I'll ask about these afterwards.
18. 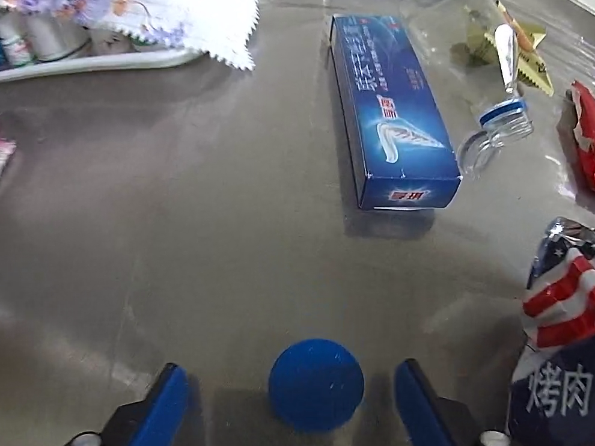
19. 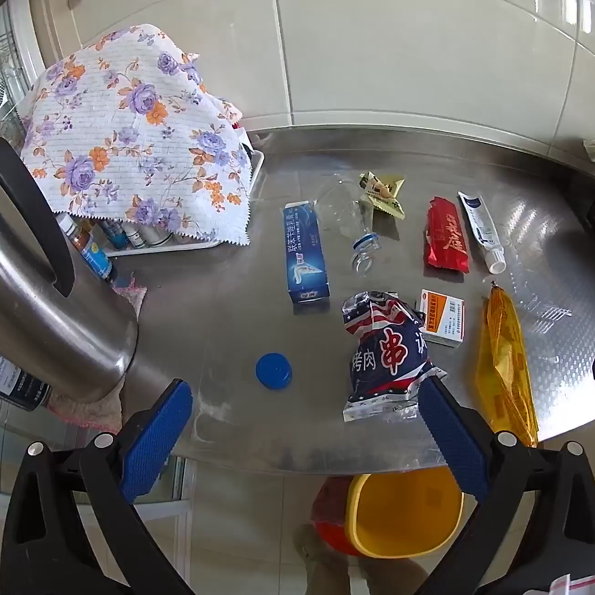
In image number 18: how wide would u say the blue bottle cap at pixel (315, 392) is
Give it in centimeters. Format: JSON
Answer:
{"value_cm": 3.2}
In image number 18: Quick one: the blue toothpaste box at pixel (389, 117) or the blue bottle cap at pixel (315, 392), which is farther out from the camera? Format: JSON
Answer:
{"value": "blue toothpaste box"}
